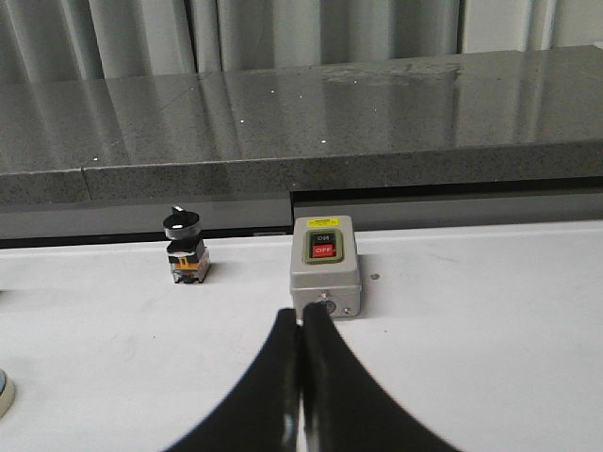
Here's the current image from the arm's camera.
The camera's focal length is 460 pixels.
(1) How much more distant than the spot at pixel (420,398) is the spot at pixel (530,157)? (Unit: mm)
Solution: 154
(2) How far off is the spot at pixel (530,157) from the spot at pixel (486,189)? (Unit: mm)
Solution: 55
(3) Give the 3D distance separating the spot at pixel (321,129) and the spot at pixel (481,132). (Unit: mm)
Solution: 184
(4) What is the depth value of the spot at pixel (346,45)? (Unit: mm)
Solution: 1074
